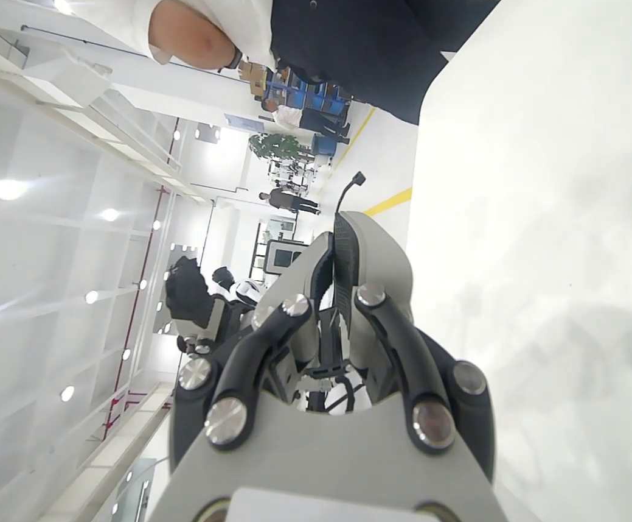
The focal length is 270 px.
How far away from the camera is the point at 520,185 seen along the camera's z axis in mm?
275

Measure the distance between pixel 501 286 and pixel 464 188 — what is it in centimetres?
15.3

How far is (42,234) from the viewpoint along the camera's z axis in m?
4.315

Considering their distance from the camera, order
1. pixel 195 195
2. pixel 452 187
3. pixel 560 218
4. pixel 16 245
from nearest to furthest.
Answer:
pixel 560 218, pixel 452 187, pixel 16 245, pixel 195 195

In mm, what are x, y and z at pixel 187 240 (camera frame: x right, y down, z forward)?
(-3241, -579, 7050)

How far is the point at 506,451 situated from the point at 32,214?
5.808 meters

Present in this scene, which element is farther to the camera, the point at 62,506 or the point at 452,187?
the point at 62,506

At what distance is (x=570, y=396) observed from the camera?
21.7cm

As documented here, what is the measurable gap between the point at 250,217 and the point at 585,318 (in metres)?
7.236

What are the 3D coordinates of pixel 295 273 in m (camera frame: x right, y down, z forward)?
(-0.007, 0.004, 0.107)

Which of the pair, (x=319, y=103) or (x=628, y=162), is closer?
(x=628, y=162)

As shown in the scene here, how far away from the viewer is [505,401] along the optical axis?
0.906 ft

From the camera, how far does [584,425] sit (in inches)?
8.16

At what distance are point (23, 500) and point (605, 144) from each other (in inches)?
287.31

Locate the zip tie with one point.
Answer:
(357, 177)

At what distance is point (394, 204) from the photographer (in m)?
2.360

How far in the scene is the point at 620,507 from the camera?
0.597 ft

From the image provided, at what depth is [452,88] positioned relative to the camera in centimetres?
42.3
